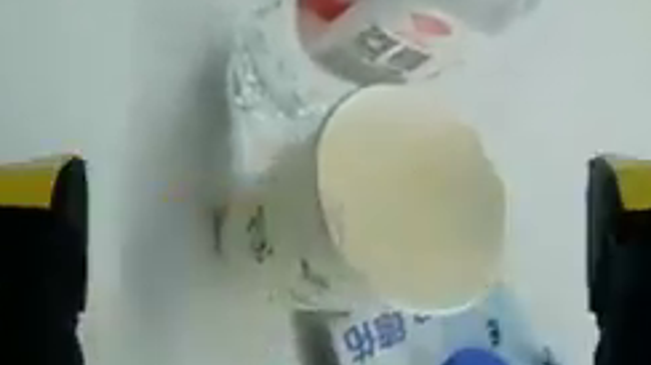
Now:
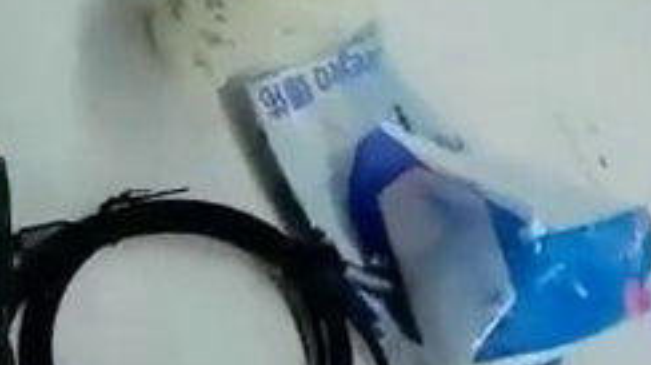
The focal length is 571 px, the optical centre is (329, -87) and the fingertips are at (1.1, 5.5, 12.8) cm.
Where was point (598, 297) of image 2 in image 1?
out of view
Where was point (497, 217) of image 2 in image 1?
out of view
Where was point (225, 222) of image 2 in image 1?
out of view
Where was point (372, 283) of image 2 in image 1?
out of view
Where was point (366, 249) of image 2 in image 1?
out of view
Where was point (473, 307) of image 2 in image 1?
out of view
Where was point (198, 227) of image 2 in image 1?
out of view
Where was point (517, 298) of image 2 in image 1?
out of view
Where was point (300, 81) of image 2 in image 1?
[395, 317]
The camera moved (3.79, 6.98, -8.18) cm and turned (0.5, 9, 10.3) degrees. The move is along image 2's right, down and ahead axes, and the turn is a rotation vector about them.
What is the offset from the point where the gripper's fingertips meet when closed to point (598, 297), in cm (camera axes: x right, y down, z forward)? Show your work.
Match in image 1: out of view, so can't triangulate
Estimated depth ≈ 18.6 cm
Right of the camera ≈ 11.8 cm
Down from the camera ≈ 16.8 cm
Offset = (right, down, depth) - fingertips = (11.8, 16.8, 18.6) - (1.1, 5.5, 12.8) = (10.7, 11.3, 5.8) cm
If I closed now, would that point be between the fingertips? no
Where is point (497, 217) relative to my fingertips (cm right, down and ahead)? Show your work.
Match in image 1: out of view, so can't triangulate
Estimated depth ≈ 19.0 cm
Right of the camera ≈ 6.5 cm
Down from the camera ≈ 11.7 cm
Offset = (right, down, depth) - fingertips = (6.5, 11.7, 19.0) - (1.1, 5.5, 12.8) = (5.4, 6.2, 6.2) cm
If I closed now, would that point be between the fingertips? no
